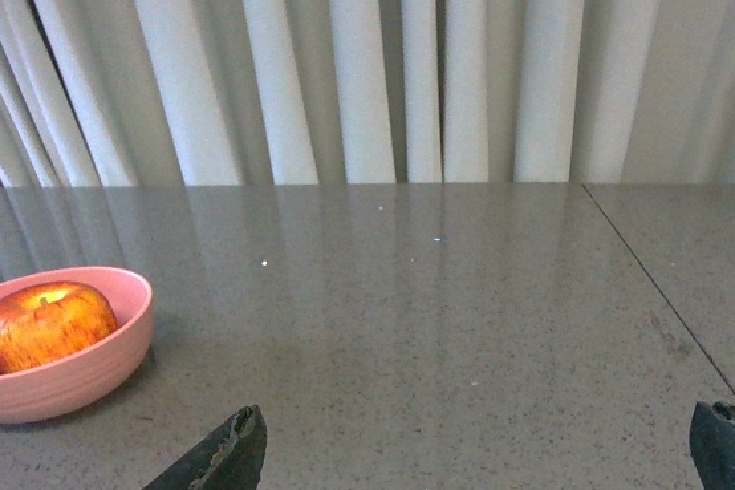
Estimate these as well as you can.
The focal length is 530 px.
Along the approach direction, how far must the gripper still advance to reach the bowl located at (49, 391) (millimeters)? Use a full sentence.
The forward distance from the fingertips along the gripper's pointing direction to the bowl located at (49, 391) is 142 mm.
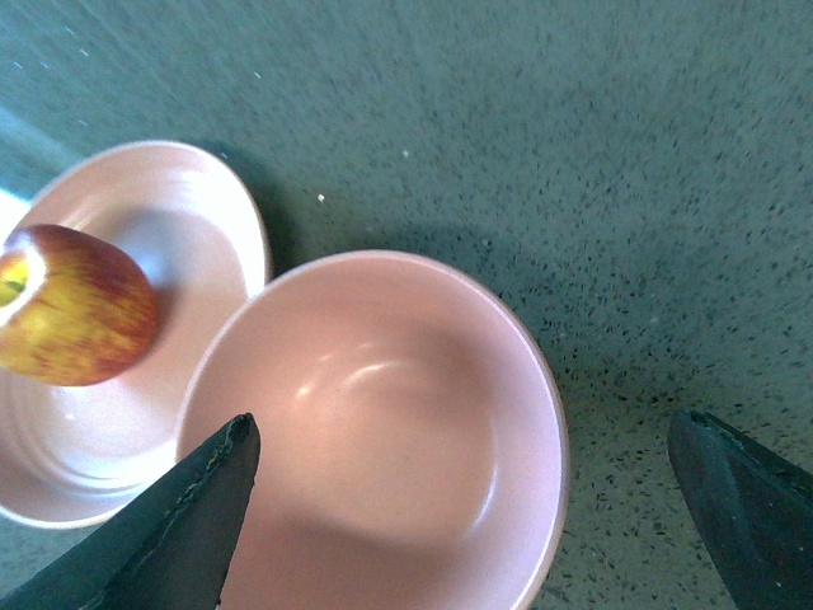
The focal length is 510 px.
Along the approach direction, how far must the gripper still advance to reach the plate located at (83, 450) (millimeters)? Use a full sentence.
The forward distance from the fingertips along the gripper's pointing direction to the plate located at (83, 450) is 109 mm.
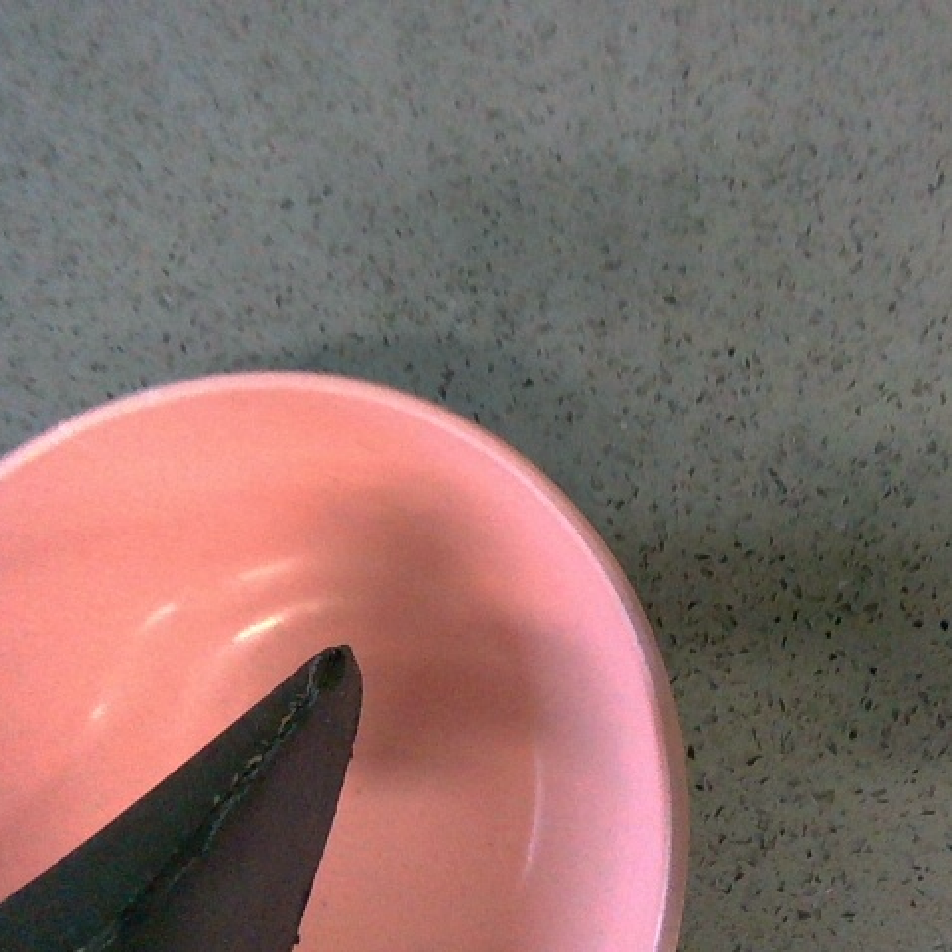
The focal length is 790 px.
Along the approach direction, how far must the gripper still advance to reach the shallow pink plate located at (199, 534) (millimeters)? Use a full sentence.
The forward distance from the fingertips along the gripper's pointing direction to the shallow pink plate located at (199, 534) is 51 mm.
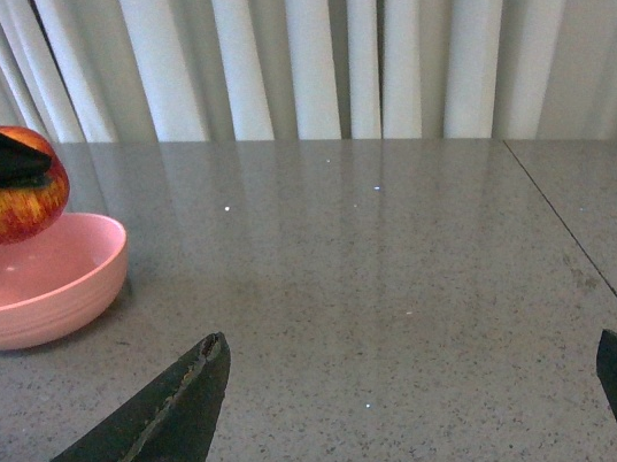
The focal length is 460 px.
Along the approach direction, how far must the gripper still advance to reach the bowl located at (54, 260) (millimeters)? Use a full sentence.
The forward distance from the fingertips along the gripper's pointing direction to the bowl located at (54, 260) is 241 mm.
